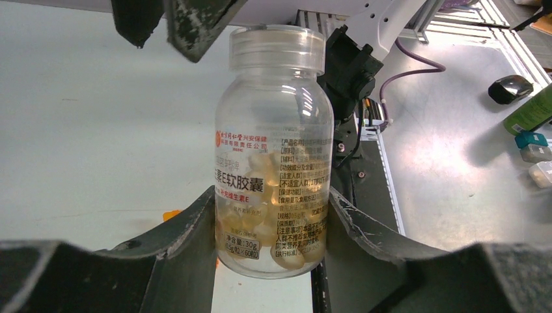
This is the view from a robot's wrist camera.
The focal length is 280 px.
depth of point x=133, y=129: 0.444 meters.
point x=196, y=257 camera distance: 0.083 meters.
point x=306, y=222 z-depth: 0.108 meters.
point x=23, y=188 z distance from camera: 0.374 meters.
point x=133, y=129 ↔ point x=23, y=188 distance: 0.159 meters.
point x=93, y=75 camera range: 0.493 meters.
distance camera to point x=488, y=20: 0.767 meters.
